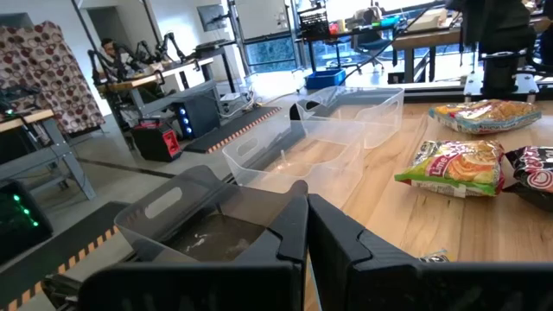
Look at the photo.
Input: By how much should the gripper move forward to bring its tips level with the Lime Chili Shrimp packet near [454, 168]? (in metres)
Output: 0.222 metres forward.
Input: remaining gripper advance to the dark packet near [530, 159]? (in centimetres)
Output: 19.7 centimetres forward.
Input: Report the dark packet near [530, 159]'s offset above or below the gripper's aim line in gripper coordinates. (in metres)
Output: The up/down move of the end effector in its own frame that lines it up with the dark packet near [530, 159] is 0.052 metres down.
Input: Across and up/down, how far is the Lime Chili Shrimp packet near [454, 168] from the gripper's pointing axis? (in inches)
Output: The gripper should go 8.1 inches to the right and 2.9 inches down.
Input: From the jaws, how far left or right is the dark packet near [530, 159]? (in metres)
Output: 0.273 metres to the right or so.
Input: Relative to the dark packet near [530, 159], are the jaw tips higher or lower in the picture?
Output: In the picture, the jaw tips appear lower than the dark packet near [530, 159].
